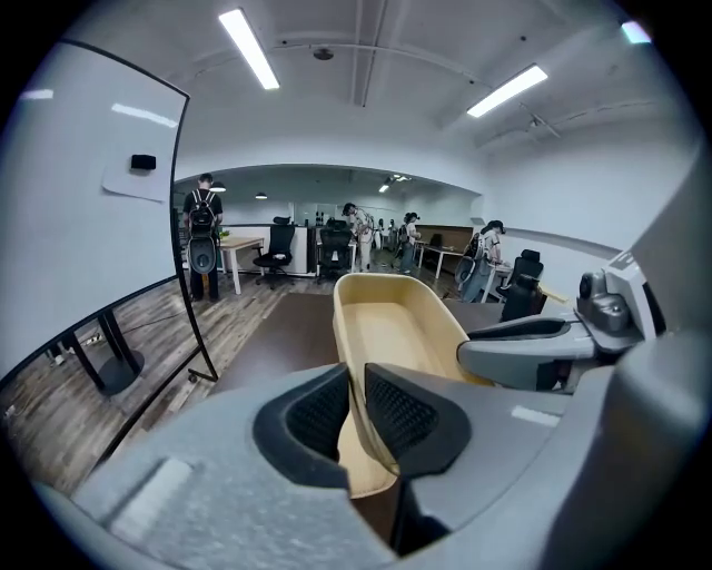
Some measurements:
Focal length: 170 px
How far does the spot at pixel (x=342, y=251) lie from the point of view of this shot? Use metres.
Approximately 2.725 metres.
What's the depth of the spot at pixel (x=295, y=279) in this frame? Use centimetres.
Approximately 298.4 centimetres.
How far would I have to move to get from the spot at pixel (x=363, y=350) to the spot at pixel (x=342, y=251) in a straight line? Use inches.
Approximately 104.6 inches.
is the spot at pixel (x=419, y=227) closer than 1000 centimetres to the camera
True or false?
True.
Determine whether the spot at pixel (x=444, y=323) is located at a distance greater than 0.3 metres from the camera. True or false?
False.
